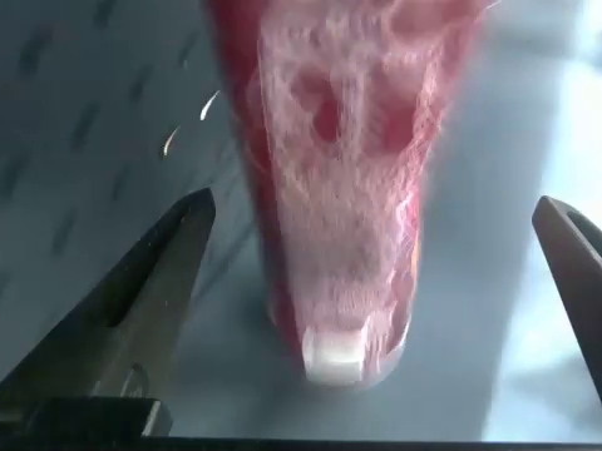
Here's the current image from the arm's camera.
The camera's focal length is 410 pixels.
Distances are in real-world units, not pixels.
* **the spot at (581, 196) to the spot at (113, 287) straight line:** 28 centimeters
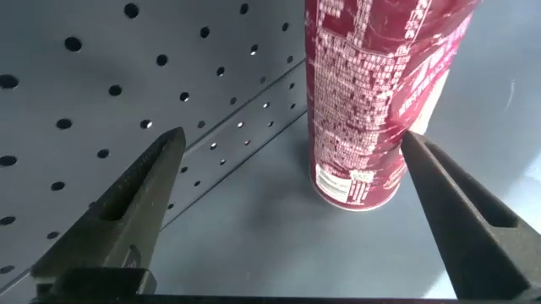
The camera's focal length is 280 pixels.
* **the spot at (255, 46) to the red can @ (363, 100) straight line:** 8 centimeters
